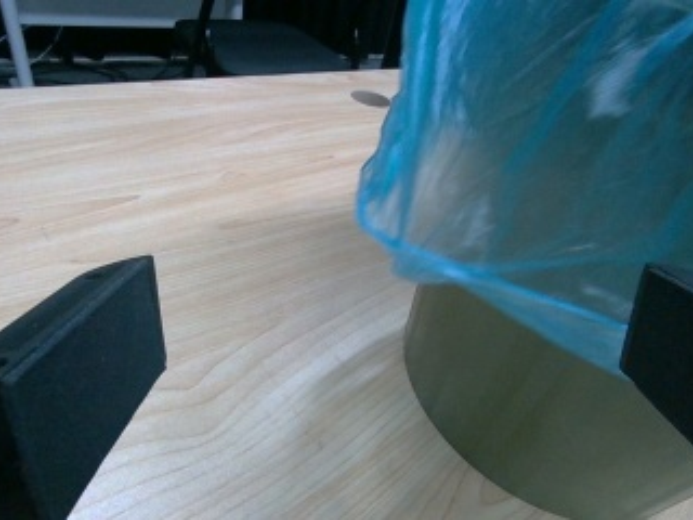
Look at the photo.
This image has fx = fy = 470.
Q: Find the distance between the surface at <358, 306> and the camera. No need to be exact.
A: Around 29cm
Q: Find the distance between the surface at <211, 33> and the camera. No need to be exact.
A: Around 113cm
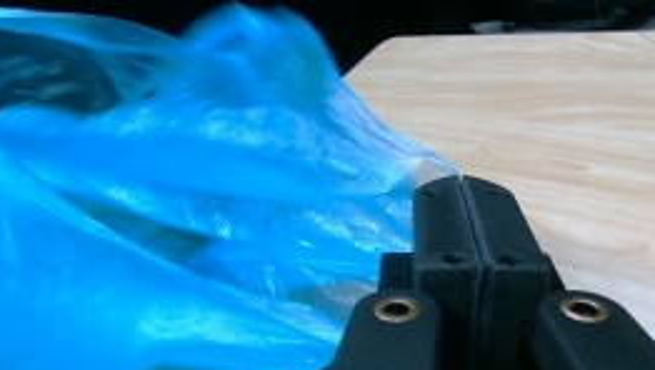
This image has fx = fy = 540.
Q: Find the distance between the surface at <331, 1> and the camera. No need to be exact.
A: Around 148cm
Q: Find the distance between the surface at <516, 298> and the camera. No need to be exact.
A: Around 8cm
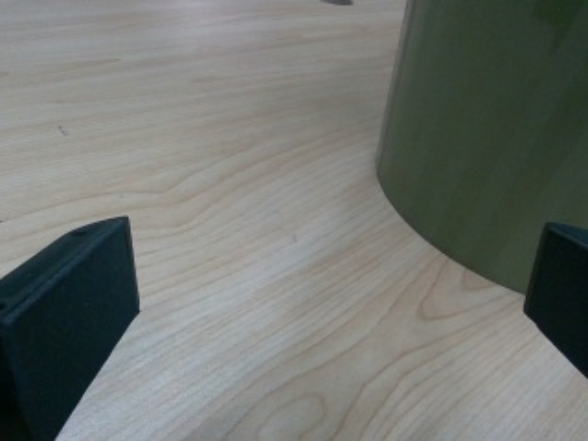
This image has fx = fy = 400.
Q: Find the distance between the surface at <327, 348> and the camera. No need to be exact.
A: Around 14cm
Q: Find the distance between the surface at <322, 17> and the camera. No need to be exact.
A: Around 44cm
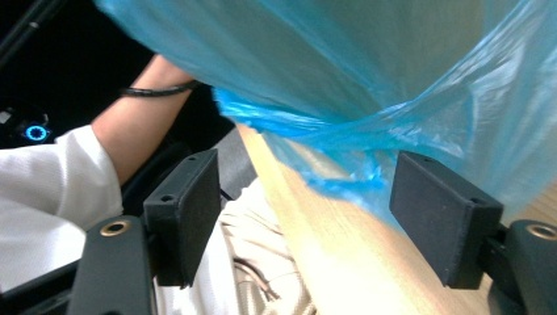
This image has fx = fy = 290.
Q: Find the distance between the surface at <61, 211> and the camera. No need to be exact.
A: Around 37cm
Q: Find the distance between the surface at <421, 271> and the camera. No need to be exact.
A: Around 18cm
